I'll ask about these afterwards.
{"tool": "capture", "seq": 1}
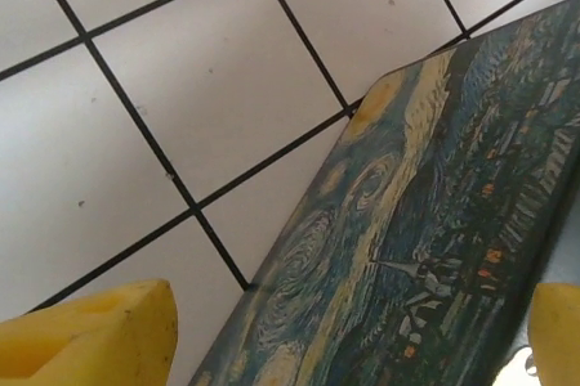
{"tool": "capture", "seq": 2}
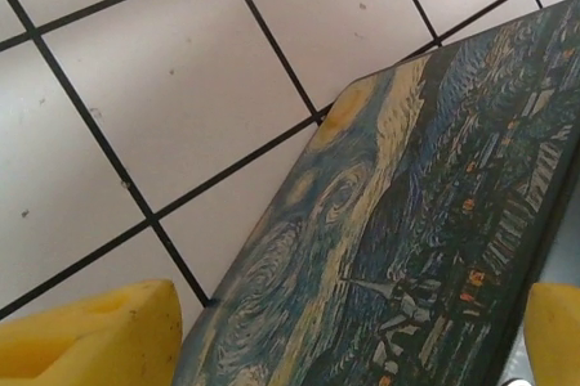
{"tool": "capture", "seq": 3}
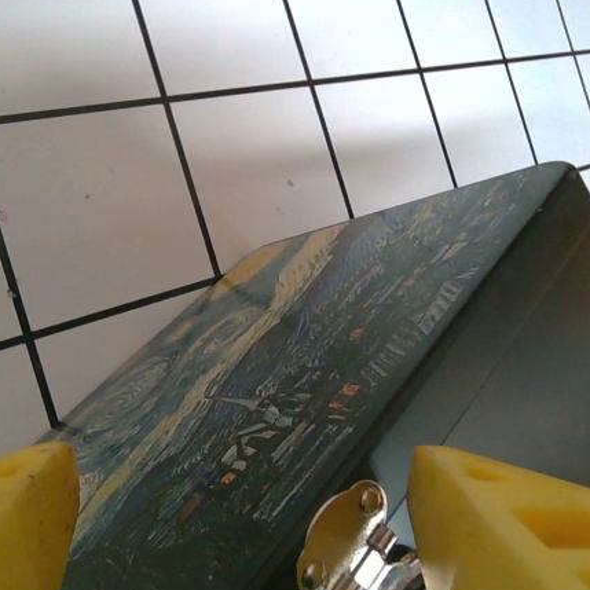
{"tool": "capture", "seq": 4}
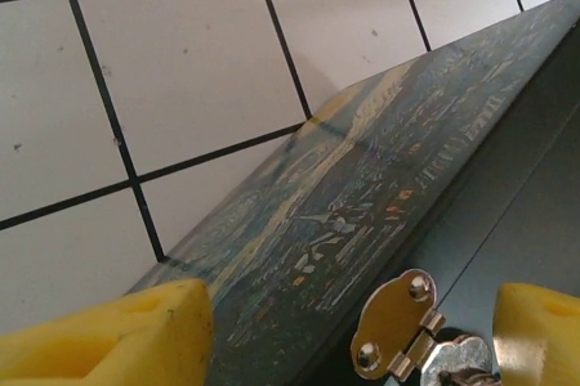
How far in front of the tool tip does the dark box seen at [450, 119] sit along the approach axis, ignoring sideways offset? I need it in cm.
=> 6.2 cm.
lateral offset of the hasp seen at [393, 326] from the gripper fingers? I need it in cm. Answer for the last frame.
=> 0.8 cm right.
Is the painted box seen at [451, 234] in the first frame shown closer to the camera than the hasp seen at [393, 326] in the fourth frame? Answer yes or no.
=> No.
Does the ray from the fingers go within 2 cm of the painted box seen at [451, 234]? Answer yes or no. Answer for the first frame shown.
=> No.
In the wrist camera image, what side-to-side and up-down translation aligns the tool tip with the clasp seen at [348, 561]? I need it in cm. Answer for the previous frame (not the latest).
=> 1.8 cm right / 1.4 cm down.
